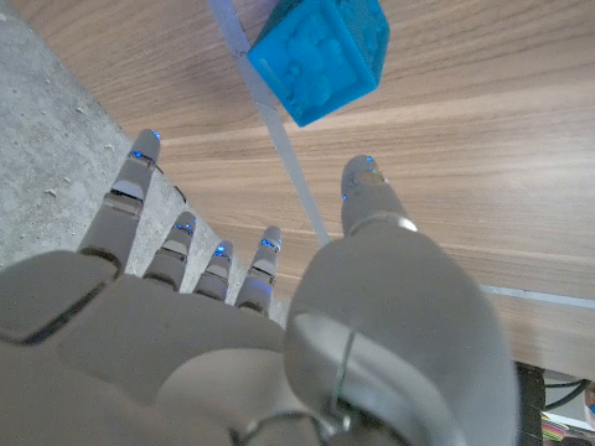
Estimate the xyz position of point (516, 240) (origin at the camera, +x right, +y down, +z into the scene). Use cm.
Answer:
(20.4, 1.6, 29.8)

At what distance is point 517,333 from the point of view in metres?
0.46

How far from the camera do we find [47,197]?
26.8cm

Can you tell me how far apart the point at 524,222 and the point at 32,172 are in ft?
1.58

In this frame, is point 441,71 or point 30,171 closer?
point 441,71

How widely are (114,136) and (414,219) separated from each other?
379 mm

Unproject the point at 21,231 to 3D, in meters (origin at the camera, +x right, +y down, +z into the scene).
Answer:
(-0.291, 0.008, 0.249)

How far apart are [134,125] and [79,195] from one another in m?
0.10

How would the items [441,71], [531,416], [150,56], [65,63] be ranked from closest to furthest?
[441,71]
[150,56]
[65,63]
[531,416]

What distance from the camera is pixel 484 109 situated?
0.21 meters

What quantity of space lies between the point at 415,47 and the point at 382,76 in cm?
2.4

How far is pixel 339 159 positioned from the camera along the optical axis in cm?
27.5

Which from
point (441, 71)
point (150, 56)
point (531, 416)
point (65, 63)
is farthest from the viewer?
point (531, 416)

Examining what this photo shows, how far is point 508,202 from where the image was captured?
0.26 m

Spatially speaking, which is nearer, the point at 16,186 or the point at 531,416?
the point at 16,186

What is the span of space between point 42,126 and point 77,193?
74 millimetres

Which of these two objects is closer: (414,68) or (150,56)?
(414,68)

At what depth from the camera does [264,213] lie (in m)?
0.40

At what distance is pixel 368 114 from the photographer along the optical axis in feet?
0.75

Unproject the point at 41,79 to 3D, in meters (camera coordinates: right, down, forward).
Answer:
(-0.272, -0.141, 0.256)

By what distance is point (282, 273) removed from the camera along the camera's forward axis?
574mm

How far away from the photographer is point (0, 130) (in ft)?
0.75

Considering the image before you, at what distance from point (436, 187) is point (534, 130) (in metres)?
0.07
